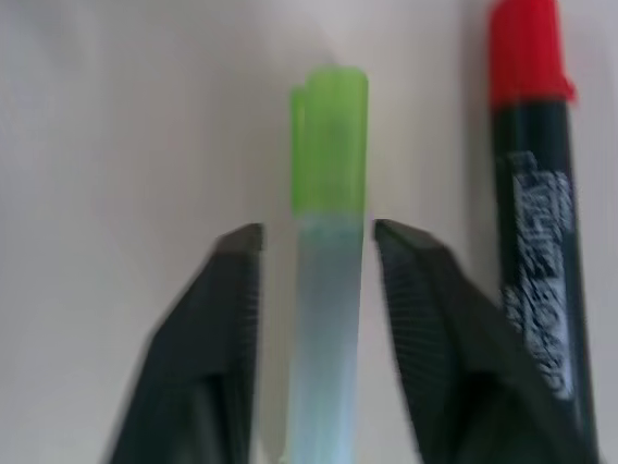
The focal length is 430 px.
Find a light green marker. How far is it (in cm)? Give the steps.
Location: (329, 137)
Endpoints: (299, 265), (361, 265)
Size in pixels = 361 - 299 = 62 px
Real size ≈ 1.5 cm
Depth = focal length * real size / size in pixels = 430 * 1.5 / 62 = 10.4 cm
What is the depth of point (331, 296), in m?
0.100
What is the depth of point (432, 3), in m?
0.123
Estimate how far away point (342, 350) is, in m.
0.100
